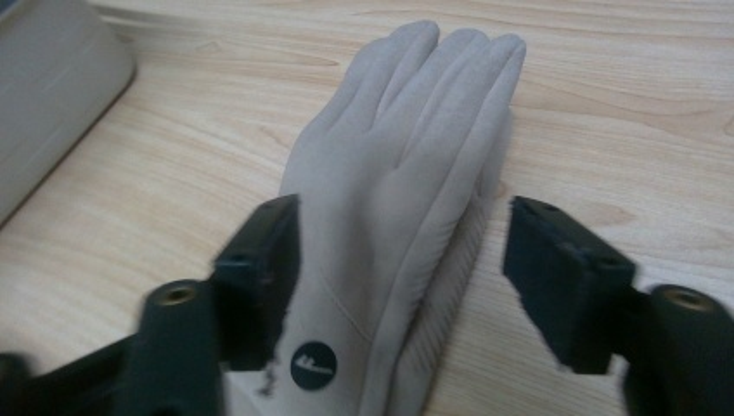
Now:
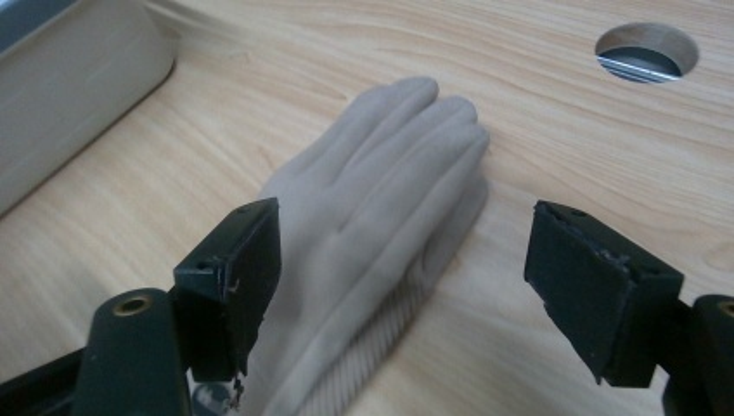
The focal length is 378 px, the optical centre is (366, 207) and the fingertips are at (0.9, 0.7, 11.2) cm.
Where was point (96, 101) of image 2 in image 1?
[58, 113]
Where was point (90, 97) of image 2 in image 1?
[52, 110]
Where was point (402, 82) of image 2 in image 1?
[403, 27]
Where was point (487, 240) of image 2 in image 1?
[524, 160]
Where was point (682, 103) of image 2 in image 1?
[657, 7]
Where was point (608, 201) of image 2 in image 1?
[623, 102]
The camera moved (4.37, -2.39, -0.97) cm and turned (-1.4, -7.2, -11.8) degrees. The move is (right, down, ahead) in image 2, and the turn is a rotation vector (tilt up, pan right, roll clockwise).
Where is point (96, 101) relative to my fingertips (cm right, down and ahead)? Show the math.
In image 1: (58, 113)
Lens distortion: small
Without the rotation = (58, 113) rotated by (1.4, 7.2, 11.8) degrees = (152, 60)
Shift in x = 152 - 96 = 56 px
Pixels from centre = 152 - 366 = -214 px
Depth = (focal length * move right - pixels from centre * move ahead) / shift = (378 * 4.37 - (-214) * (-0.97)) / 56 = (1651.86 - 207.58) / 56 = 1444.28 / 56 = 25.8 cm
Right of the camera ≈ -18.7 cm
Down from the camera ≈ -7.3 cm
From the fingertips = (right, down, depth) - fingertips = (-18.7, -7.3, 25.8) - (0.9, 0.7, 11.2) = (-19.6, -8.0, 14.6) cm
If I closed now, would that point be between the fingertips? no
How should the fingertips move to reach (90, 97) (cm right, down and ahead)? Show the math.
In image 1: (52, 110)
Lens distortion: small
Without the rotation = (52, 110) rotated by (1.4, 7.2, 11.8) degrees = (147, 56)
Shift in x = 147 - 90 = 57 px
Pixels from centre = 147 - 366 = -219 px
Depth = (focal length * move right - pixels from centre * move ahead) / shift = (378 * 4.37 - (-219) * (-0.97)) / 57 = (1651.86 - 212.43) / 57 = 1439.43 / 57 = 25.3 cm
Right of the camera ≈ -18.7 cm
Down from the camera ≈ -7.4 cm
From the fingertips = (right, down, depth) - fingertips = (-18.7, -7.4, 25.3) - (0.9, 0.7, 11.2) = (-19.6, -8.1, 14.1) cm
If I closed now, would that point be between the fingertips? no
